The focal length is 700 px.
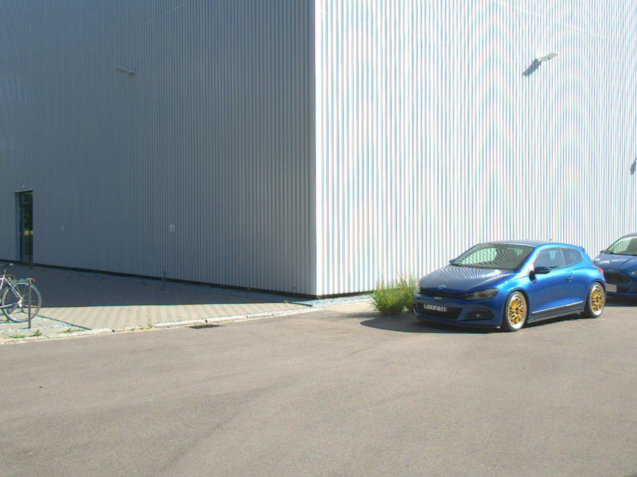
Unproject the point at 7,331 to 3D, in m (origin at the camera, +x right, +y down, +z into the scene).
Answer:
(-5.05, 1.45, 11.43)

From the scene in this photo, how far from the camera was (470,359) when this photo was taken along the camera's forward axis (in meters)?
8.74

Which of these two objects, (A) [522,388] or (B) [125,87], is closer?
(A) [522,388]

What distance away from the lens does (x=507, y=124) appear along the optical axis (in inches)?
749

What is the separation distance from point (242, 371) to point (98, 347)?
2919 mm

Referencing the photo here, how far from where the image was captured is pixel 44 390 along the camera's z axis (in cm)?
684

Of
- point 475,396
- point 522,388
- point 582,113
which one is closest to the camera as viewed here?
point 475,396

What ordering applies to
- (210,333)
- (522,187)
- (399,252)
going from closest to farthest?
(210,333) < (399,252) < (522,187)

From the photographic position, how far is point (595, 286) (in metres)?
12.7

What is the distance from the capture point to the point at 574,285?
12.3 m

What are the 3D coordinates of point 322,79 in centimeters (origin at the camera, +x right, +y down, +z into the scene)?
(9, -321, 1481)

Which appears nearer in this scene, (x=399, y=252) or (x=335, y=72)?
(x=335, y=72)

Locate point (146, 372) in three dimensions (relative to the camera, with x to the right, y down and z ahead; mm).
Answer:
(-1865, 1392, 7654)

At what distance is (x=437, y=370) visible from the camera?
26.2 ft

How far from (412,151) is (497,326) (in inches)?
259

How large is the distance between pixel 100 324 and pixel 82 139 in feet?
45.7

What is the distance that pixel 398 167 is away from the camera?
53.5ft

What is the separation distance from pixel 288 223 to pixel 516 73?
8212 millimetres

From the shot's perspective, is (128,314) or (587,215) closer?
(128,314)

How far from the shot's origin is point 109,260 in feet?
75.0

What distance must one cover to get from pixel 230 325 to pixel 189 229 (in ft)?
23.5

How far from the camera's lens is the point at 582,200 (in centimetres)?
2148

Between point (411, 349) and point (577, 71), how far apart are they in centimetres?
1490
